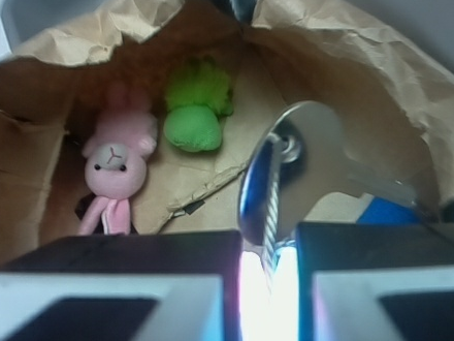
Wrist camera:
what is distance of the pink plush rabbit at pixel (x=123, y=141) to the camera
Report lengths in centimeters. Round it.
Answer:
22 cm.
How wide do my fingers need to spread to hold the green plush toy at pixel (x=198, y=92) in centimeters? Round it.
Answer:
4 cm.
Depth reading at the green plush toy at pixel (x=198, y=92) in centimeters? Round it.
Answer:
22 cm.
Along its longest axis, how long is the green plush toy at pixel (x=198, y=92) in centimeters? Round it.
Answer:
6 cm.
